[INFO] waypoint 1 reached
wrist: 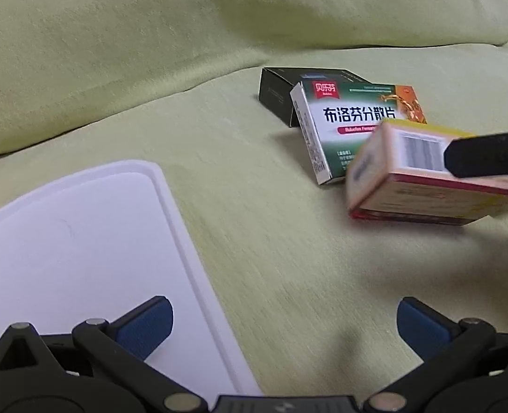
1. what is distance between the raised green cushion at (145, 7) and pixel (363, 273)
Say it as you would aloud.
forty-one centimetres
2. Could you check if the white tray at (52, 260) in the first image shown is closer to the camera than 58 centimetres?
yes
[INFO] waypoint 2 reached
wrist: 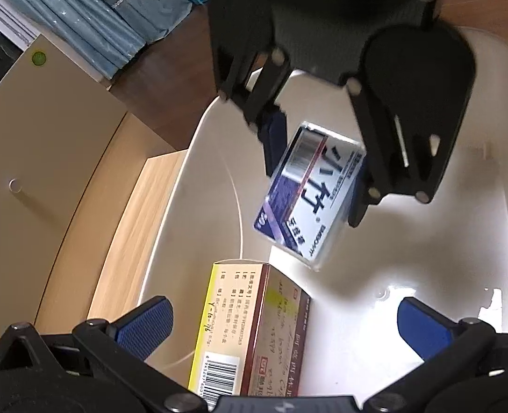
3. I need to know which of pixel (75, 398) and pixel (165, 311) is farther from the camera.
pixel (165, 311)
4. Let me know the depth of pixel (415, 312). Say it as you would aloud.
twelve centimetres
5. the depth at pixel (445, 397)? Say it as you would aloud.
five centimetres
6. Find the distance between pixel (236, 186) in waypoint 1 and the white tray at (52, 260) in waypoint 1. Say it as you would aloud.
seventeen centimetres
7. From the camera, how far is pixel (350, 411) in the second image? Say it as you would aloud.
five centimetres
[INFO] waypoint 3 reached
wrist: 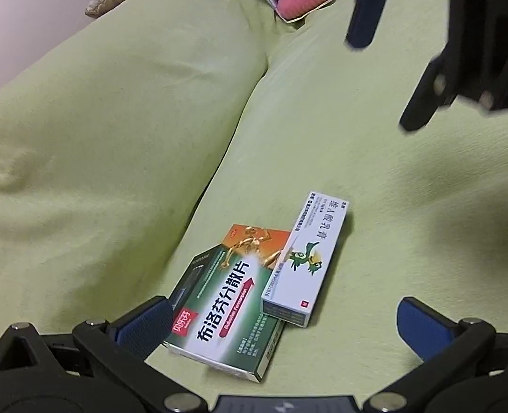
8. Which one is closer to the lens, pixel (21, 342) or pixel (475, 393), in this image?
pixel (475, 393)
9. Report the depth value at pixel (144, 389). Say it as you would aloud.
six centimetres
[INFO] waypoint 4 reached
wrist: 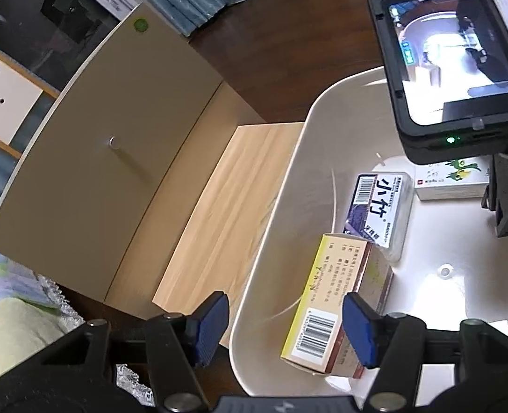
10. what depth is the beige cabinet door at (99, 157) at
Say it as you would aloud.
forty-eight centimetres
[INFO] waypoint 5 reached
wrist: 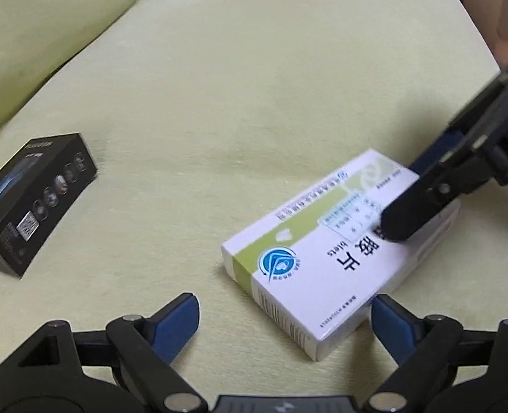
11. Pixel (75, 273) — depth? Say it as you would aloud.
twenty centimetres
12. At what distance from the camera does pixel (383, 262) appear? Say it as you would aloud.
fifteen centimetres
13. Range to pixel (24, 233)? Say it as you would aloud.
twenty centimetres
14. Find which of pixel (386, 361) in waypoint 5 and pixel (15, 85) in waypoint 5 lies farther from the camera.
pixel (15, 85) in waypoint 5
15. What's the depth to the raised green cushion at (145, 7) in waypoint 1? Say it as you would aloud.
thirty-nine centimetres
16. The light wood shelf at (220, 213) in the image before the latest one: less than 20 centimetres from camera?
no
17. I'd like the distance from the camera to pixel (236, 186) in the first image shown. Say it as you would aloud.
thirty centimetres
